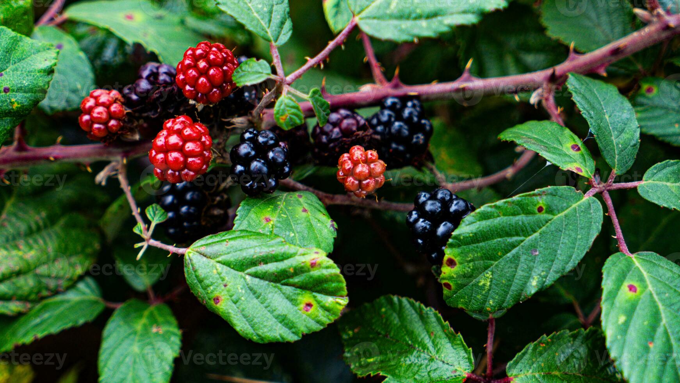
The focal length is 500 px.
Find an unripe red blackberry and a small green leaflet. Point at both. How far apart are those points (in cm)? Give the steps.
Unripe red blackberry: pixel (181, 150), depth ≈ 12.5 cm
Small green leaflet: pixel (264, 284), depth ≈ 12.7 cm
Offset in the image plane ≈ 3.9 cm
Depth offset = 12.7 - 12.5 = 0.2 cm
Total distance = sqrt(offset in the image plane^2 + depth offset^2) = sqrt(3.9^2 + 0.2^2) = 3.9 cm
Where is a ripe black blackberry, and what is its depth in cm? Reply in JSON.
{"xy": [436, 221], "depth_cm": 13.4}
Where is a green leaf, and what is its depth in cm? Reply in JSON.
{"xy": [517, 247], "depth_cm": 12.6}
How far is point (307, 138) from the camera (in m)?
0.15
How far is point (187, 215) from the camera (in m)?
0.15
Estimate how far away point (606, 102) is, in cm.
14.4
